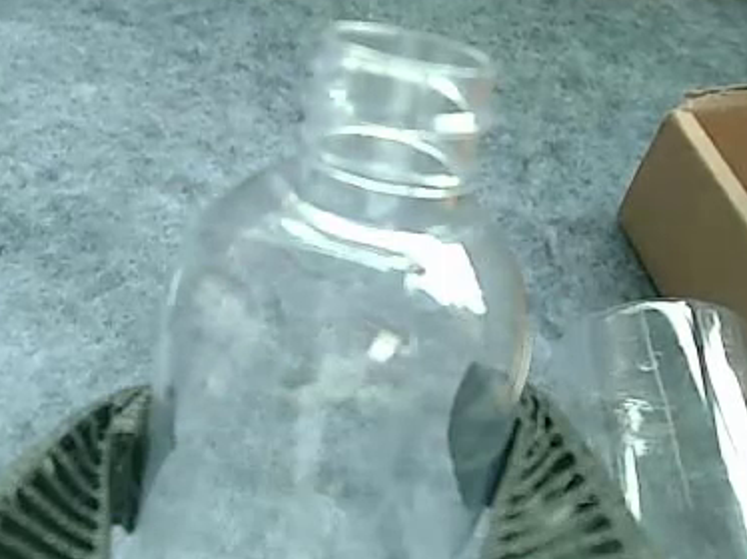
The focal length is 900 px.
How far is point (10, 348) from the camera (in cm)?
20.6
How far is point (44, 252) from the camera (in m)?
0.223
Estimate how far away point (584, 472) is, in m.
0.107
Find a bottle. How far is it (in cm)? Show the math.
Pixel: (346, 344)
Opposite edges: (158, 348), (512, 408)
Apparent size = sqrt((512 - 158)**2 + (408 - 348)**2) = 359 px
Actual size ~ 4.8 cm
Depth = focal length * actual size / apparent size = 900 * 4.8 / 359 = 12.0 cm
